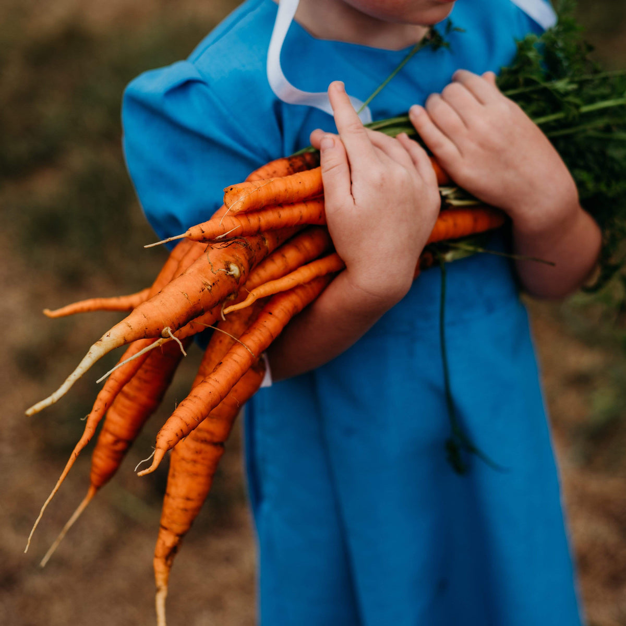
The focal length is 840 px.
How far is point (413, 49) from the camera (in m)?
0.51
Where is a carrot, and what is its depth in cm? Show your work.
Location: (180, 300)
Endpoints: (26, 412), (287, 228)
Span in pixels = sqrt((287 - 26)^2 + (412 - 228)^2) = 319 px
Actual span ≈ 17.0 cm
Distance = focal length * actual span / span in pixels = 840 * 17.0 / 319 = 44.8 cm
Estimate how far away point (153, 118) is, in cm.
50.2
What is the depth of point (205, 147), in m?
0.50
